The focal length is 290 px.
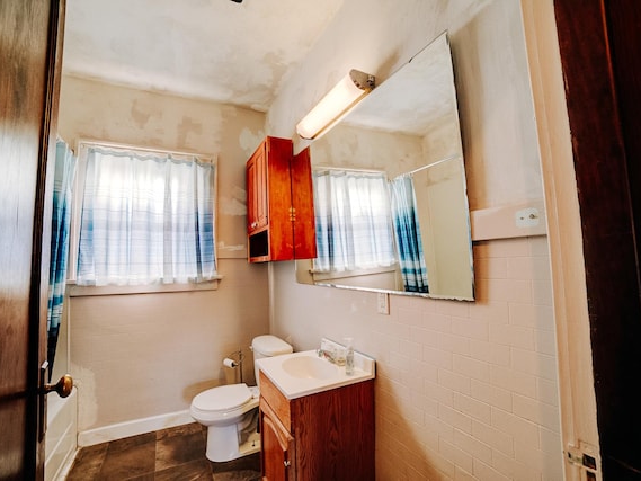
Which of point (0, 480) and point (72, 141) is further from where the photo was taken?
point (72, 141)

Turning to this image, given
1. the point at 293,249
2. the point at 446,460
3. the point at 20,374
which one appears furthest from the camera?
the point at 293,249

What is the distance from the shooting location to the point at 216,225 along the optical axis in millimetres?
2675

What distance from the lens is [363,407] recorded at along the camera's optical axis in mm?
1449

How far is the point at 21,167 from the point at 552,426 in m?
1.45

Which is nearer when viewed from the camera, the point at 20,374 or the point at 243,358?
the point at 20,374

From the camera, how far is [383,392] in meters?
1.42

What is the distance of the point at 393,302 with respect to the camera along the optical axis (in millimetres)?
1378

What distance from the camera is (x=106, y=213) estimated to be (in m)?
2.25

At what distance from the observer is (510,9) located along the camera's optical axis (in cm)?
91

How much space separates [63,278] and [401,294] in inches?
89.9

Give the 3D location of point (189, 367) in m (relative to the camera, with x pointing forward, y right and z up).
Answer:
(2.50, -1.15, -1.11)

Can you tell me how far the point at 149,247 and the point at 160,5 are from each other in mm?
1684

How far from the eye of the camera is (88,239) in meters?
2.19

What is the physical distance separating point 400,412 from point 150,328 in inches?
81.8

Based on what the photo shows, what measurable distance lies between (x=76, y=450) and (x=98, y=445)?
0.44 ft

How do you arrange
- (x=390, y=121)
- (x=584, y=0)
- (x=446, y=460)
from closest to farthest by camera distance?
(x=584, y=0), (x=446, y=460), (x=390, y=121)

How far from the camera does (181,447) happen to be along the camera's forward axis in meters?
2.12

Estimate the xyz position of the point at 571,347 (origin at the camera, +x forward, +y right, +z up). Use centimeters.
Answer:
(59, 49, -21)

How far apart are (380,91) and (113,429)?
3.01 meters

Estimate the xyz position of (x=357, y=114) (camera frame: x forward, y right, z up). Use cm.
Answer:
(160, 20, 69)

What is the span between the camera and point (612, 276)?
451 millimetres

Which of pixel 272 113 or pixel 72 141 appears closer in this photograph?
pixel 72 141
